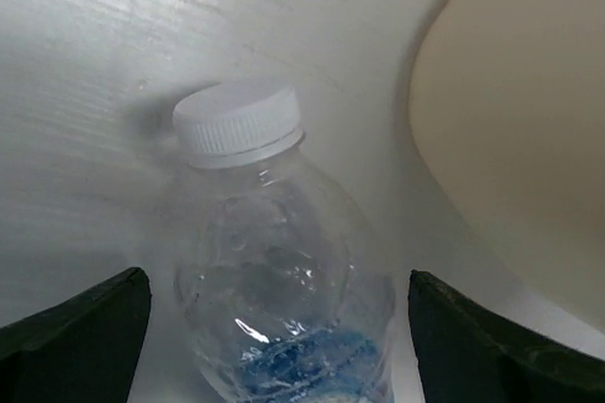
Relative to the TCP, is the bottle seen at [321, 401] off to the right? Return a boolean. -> True
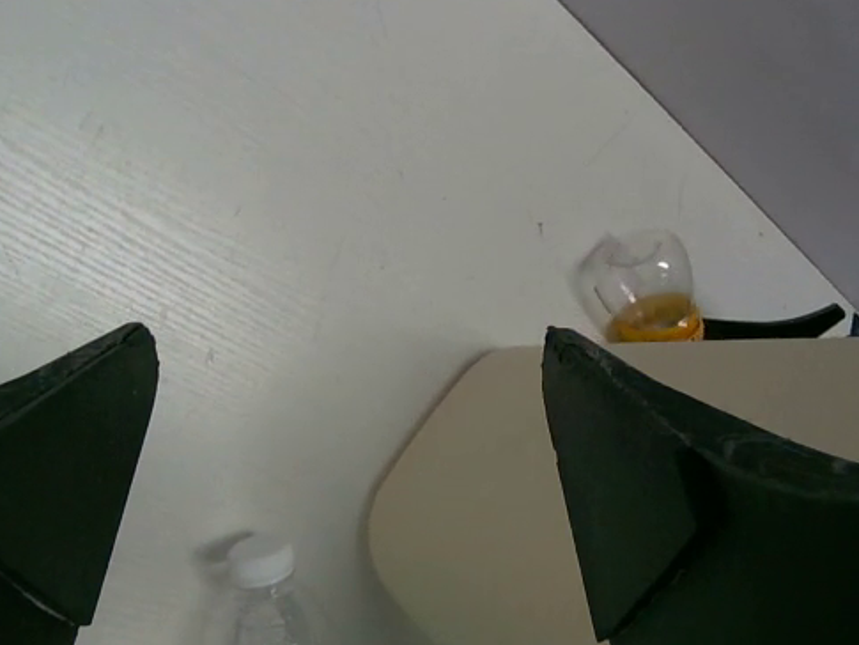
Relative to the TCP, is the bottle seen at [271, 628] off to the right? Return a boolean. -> False
